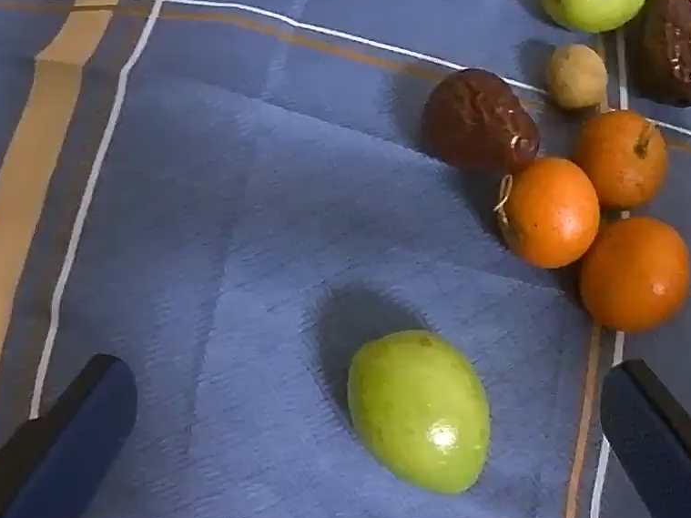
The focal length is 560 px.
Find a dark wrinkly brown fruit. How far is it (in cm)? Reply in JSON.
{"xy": [472, 124], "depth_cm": 17.3}
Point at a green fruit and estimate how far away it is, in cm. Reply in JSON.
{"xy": [417, 399], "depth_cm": 14.3}
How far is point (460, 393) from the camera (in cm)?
14.5
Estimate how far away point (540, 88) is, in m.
0.212
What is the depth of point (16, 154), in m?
0.197
